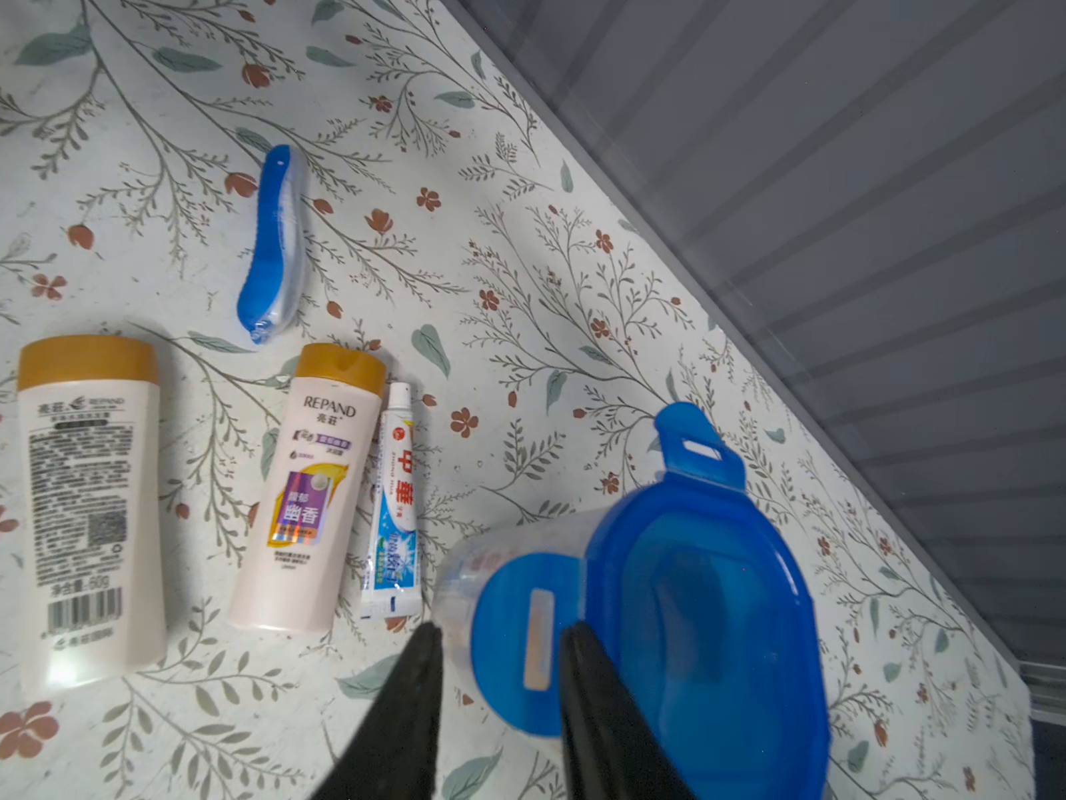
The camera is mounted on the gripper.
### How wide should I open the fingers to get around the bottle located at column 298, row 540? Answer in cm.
Something like 4 cm.

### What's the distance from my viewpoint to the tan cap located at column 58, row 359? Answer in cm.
It's roughly 17 cm from the lens.

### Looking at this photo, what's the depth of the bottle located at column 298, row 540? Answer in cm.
The camera is 19 cm from the bottle located at column 298, row 540.

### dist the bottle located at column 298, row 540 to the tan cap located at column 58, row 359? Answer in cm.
11 cm or so.

